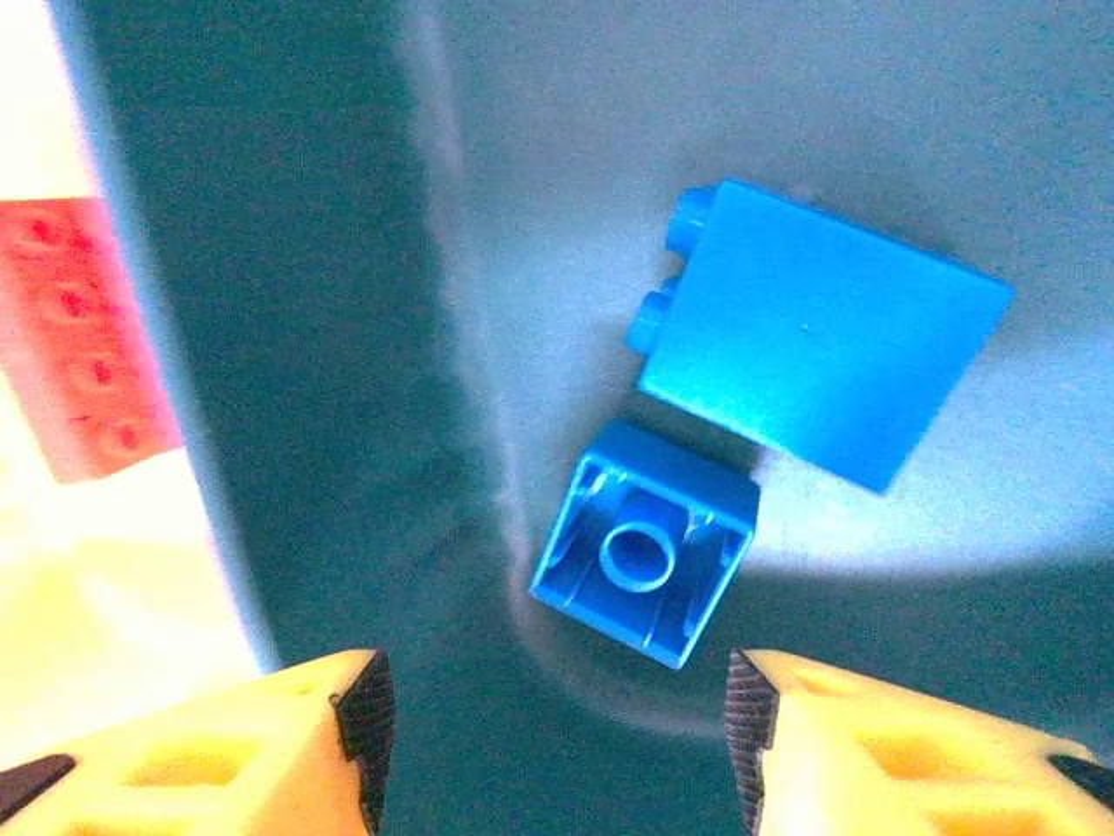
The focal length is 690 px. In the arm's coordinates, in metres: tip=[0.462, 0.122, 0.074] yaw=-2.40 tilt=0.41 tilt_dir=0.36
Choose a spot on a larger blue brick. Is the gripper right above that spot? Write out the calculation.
Larger blue brick: at (818, 331)
Where the gripper would land: (630, 569)
Error right in the picture ≈ 0.028 m
Error up in the picture ≈ 0.047 m
Picture right, in the arm's axes = (cos(yaw), sin(yaw)) = (cos(-2.40), sin(-2.40)) = (-0.737, -0.675)
Picture up, in the arm's axes = (-sin(yaw), cos(yaw)) = (0.675, -0.737)
Move = error right × picture right + error up × picture up = 0.028 × (-0.737, -0.675) + 0.047 × (0.675, -0.737) = (0.011, -0.054) m
Target = tip + move = (0.462, 0.122) + (0.011, -0.054) = (0.473, 0.068) m
Length of the move = √(0.011² + (-0.054)²) = 0.055 m
Lined up (within 0.02 m)? 0.055 ≥ 0.02, so no
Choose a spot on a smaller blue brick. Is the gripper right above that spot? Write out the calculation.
Smaller blue brick: at (644, 561)
Where the gripper would land: (630, 569)
Error right in the picture ≈ 0.001 m
Error up in the picture ≈ 0.000 m
Picture right, in the arm's axes = (cos(yaw), sin(yaw)) = (cos(-2.40), sin(-2.40)) = (-0.737, -0.675)
Picture up, in the arm's axes = (-sin(yaw), cos(yaw)) = (0.675, -0.737)
Move = error right × picture right + error up × picture up = 0.001 × (-0.737, -0.675) + 0.000 × (0.675, -0.737) = (-0.001, -0.001) m
Target = tip + move = (0.462, 0.122) + (-0.001, -0.001) = (0.461, 0.121) m
Length of the move = √((-0.001)² + (-0.001)²) = 0.001 m
Lined up (within 0.02 m)? 0.001 < 0.02, so yes
